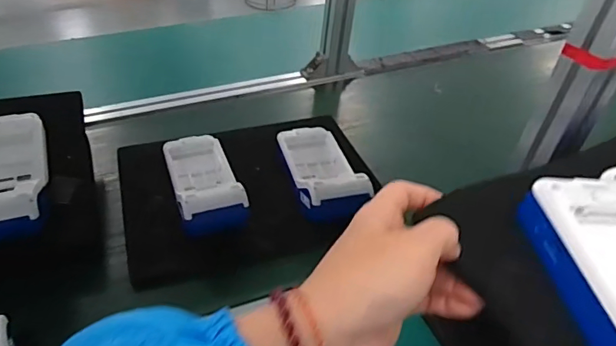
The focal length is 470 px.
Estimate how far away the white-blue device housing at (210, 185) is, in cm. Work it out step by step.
Opposite edges: (194, 136), (221, 231)
True span ≈ 13.0 cm
Span in pixels = √((221 − 194)² + (231 − 136)²) = 99 px
Depth = focal length × true span / span in pixels = 470 × 13.0 / 99 = 61.7 cm
